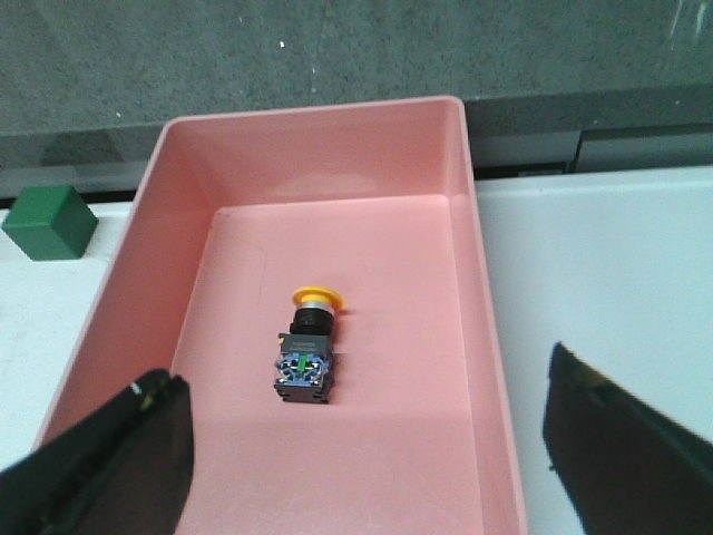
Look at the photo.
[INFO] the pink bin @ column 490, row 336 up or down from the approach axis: down
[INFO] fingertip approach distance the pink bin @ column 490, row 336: 159 mm
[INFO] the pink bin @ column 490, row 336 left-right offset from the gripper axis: right 68 mm
